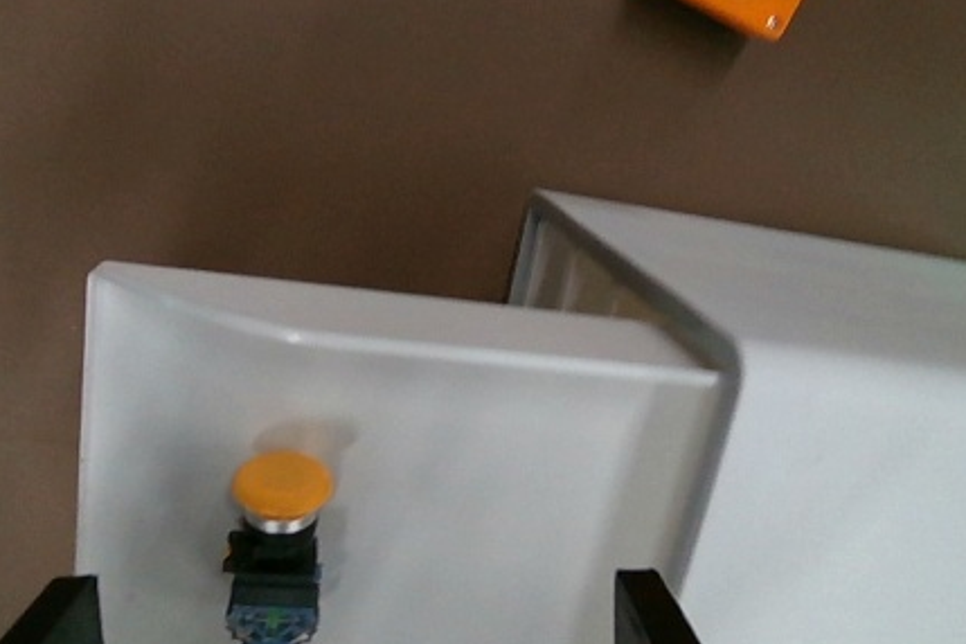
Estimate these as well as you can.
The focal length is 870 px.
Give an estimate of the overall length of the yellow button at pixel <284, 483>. 37 mm
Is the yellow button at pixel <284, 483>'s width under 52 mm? yes
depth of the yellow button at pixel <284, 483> 318 mm
